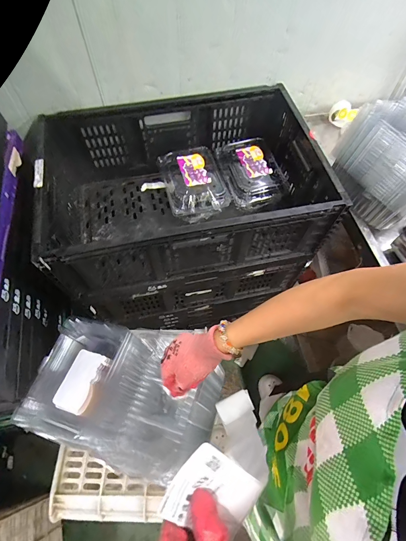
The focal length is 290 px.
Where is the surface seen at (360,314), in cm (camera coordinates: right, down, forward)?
(18.2, 5.0, 33.3)

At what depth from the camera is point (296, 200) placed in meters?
0.74

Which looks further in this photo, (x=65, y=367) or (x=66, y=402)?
(x=65, y=367)

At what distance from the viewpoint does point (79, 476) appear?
61.5 centimetres

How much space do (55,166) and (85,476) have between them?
70.3cm

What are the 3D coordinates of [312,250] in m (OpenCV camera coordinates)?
(0.267, -0.049, 0.704)

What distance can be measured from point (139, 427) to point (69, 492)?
23.8cm

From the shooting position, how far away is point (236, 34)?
0.69 metres

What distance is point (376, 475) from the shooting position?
169 mm

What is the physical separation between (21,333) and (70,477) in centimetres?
32.6

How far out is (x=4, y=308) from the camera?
544 mm

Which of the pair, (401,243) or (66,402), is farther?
(401,243)

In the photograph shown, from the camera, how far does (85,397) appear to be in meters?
0.54

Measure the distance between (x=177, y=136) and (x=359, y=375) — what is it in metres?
0.78

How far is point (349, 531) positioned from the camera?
0.544ft

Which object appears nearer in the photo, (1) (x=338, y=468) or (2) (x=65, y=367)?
(1) (x=338, y=468)

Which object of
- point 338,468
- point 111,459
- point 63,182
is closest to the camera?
point 338,468

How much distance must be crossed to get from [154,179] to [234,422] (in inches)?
27.99

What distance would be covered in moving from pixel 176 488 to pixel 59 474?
0.58 metres

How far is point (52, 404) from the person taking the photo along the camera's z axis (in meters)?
0.54

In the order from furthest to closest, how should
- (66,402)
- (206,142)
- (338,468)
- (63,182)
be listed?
(206,142) → (63,182) → (66,402) → (338,468)

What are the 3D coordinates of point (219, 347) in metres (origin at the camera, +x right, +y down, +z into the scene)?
(0.022, 0.104, 0.388)

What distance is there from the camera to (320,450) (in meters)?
0.21
